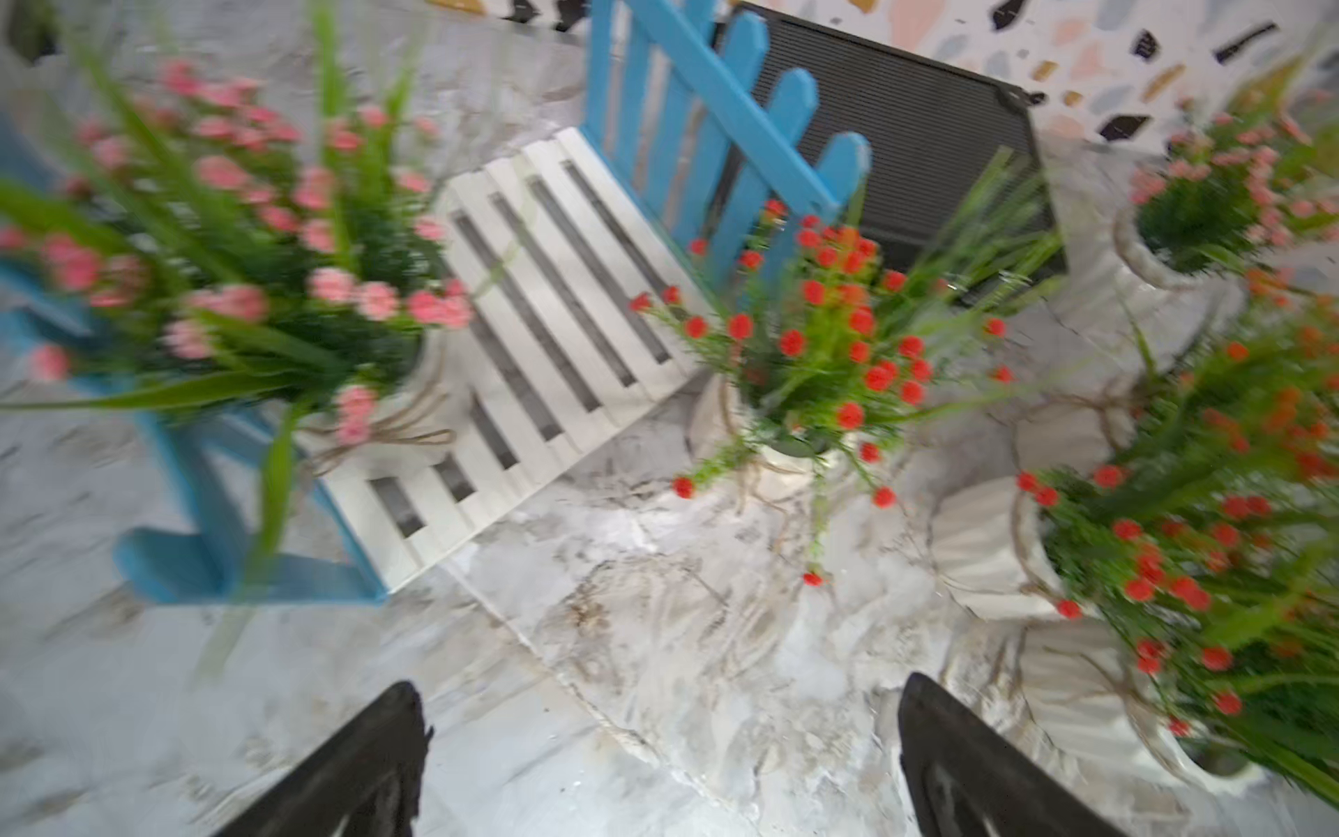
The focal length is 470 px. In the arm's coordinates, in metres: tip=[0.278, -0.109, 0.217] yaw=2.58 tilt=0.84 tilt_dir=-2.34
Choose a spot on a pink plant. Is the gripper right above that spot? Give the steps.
Pink plant: pixel (379, 303)
Spot straight below the gripper: (585, 642)
Error right in the image ≈ -0.086 m
Error up in the image ≈ 0.104 m
Image right, in the arm's axes = (cos(yaw), sin(yaw)) = (cos(2.58), sin(2.58)) = (-0.846, 0.533)
Image up, in the arm's axes = (-sin(yaw), cos(yaw)) = (-0.533, -0.846)
Move = error right · image right + error up · image up = -0.086 · (-0.846, 0.533) + 0.104 · (-0.533, -0.846) = (0.017, -0.134) m
Goal = tip + move = (0.278, -0.109) + (0.017, -0.134) = (0.295, -0.243) m
Distance to move = √(0.017² + (-0.134)²) = 0.135 m
Lined up (within 0.02 m)? 0.135 ≥ 0.02, so no
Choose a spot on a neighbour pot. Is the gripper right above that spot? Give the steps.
Neighbour pot: pixel (1085, 690)
Spot straight below the gripper: (585, 642)
Error right in the image ≈ 0.320 m
Error up in the image ≈ -0.029 m
Image right, in the arm's axes = (cos(yaw), sin(yaw)) = (cos(2.58), sin(2.58)) = (-0.846, 0.533)
Image up, in the arm's axes = (-sin(yaw), cos(yaw)) = (-0.533, -0.846)
Move = error right · image right + error up · image up = 0.320 · (-0.846, 0.533) + (-0.029) · (-0.533, -0.846) = (-0.255, 0.195) m
Goal = tip + move = (0.278, -0.109) + (-0.255, 0.195) = (0.023, 0.086) m
Distance to move = √((-0.255)² + 0.195²) = 0.321 m
Lined up (within 0.02 m)? 0.321 ≥ 0.02, so no
